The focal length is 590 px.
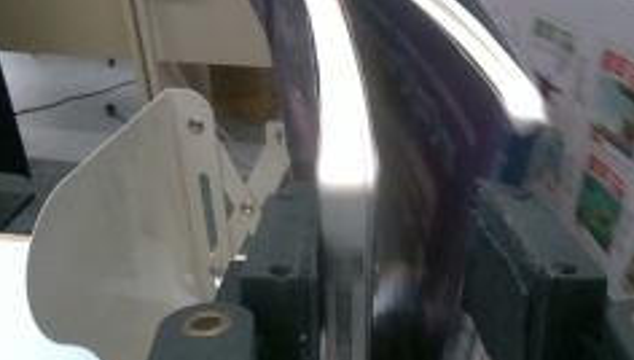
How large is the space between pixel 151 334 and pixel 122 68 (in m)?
2.284

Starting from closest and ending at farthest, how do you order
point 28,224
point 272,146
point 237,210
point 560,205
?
point 560,205 → point 272,146 → point 237,210 → point 28,224

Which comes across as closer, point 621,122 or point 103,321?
point 621,122

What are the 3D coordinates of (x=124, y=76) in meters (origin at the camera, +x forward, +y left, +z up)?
(2.379, 0.764, 0.413)

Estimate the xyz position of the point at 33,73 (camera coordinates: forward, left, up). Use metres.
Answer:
(2.409, 1.137, 0.427)

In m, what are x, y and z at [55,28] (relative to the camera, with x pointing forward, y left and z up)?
(1.669, 0.728, 0.423)

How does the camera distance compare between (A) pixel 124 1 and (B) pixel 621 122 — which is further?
(A) pixel 124 1

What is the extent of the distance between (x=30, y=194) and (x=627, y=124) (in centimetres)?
171.4

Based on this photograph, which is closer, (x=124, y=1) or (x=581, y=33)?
(x=581, y=33)

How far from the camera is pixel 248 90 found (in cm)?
198.1

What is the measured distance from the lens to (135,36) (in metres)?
1.627

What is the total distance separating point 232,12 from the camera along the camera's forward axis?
1553 millimetres

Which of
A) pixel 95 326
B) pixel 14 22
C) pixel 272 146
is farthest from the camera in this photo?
pixel 14 22

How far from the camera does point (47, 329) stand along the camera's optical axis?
245 mm

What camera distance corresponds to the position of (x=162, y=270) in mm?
340

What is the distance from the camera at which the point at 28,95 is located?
226.0 centimetres

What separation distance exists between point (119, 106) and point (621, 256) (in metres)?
2.163

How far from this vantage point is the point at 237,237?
37.7cm

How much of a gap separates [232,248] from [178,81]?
57.63 inches

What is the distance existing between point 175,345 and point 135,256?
0.849 feet

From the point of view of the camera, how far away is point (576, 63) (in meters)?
0.185

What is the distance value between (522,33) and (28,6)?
1731 mm

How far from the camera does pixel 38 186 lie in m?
1.730
